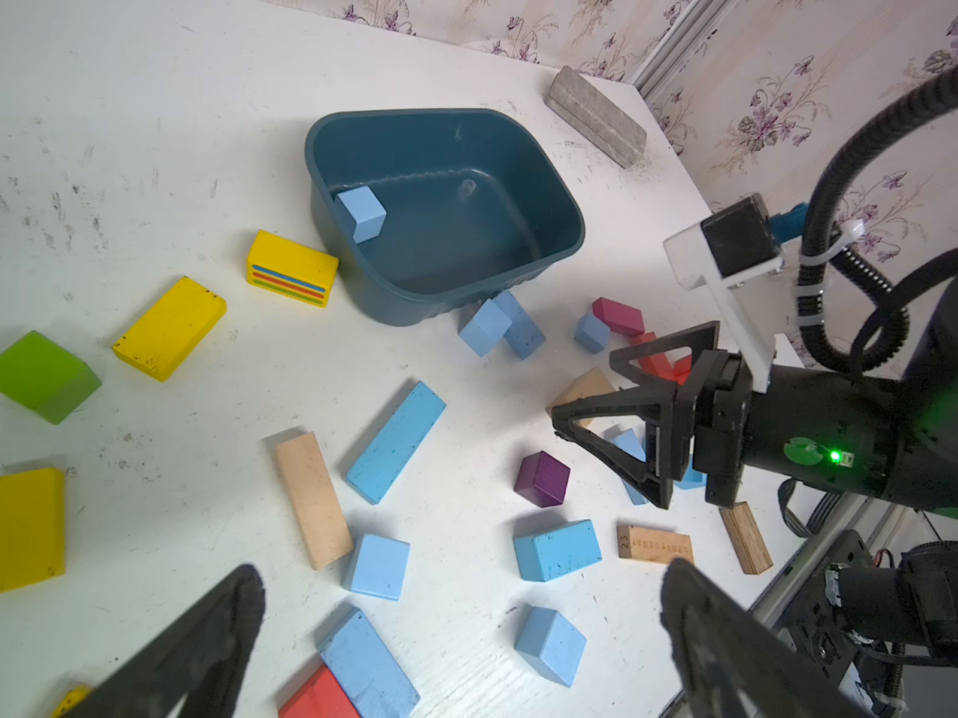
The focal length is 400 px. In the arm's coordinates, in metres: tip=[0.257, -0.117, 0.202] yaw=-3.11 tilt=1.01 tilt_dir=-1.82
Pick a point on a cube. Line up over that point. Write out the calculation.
Cube: at (35, 372)
Spot straight below the gripper: (347, 581)
Offset right in the image ≈ -0.169 m
Offset up in the image ≈ 0.089 m
Image right, in the arm's axes = (cos(yaw), sin(yaw)) = (cos(-3.11), sin(-3.11)) = (-1.000, -0.032)
Image up, in the arm's axes = (-sin(yaw), cos(yaw)) = (0.032, -1.000)
Move = offset right × image right + offset up × image up = -0.169 × (-1.000, -0.032) + 0.089 × (0.032, -1.000) = (0.172, -0.084) m
Goal = tip + move = (0.257, -0.117) + (0.172, -0.084) = (0.429, -0.201) m
Distance to move = √(0.172² + (-0.084)²) = 0.191 m
Already lined up (within 0.02 m)? 0.191 ≥ 0.02, so no
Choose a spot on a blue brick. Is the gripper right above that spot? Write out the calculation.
Blue brick: at (373, 577)
Spot straight below the gripper: (347, 581)
Offset right in the image ≈ 0.014 m
Offset up in the image ≈ 0.003 m
Image right, in the arm's axes = (cos(yaw), sin(yaw)) = (cos(-3.11), sin(-3.11)) = (-1.000, -0.032)
Image up, in the arm's axes = (-sin(yaw), cos(yaw)) = (0.032, -1.000)
Move = offset right × image right + offset up × image up = 0.014 × (-1.000, -0.032) + 0.003 × (0.032, -1.000) = (-0.014, -0.003) m
Goal = tip + move = (0.257, -0.117) + (-0.014, -0.003) = (0.243, -0.120) m
Distance to move = √((-0.014)² + (-0.003)²) = 0.014 m
Lined up (within 0.02 m)? 0.014 < 0.02, so yes
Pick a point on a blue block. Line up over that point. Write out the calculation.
Blue block: at (373, 681)
Spot straight below the gripper: (347, 581)
Offset right in the image ≈ 0.023 m
Offset up in the image ≈ -0.047 m
Image right, in the arm's axes = (cos(yaw), sin(yaw)) = (cos(-3.11), sin(-3.11)) = (-1.000, -0.032)
Image up, in the arm's axes = (-sin(yaw), cos(yaw)) = (0.032, -1.000)
Move = offset right × image right + offset up × image up = 0.023 × (-1.000, -0.032) + (-0.047) × (0.032, -1.000) = (-0.025, 0.046) m
Goal = tip + move = (0.257, -0.117) + (-0.025, 0.046) = (0.232, -0.071) m
Distance to move = √((-0.025)² + 0.046²) = 0.052 m
Already lined up (within 0.02 m)? 0.052 ≥ 0.02, so no
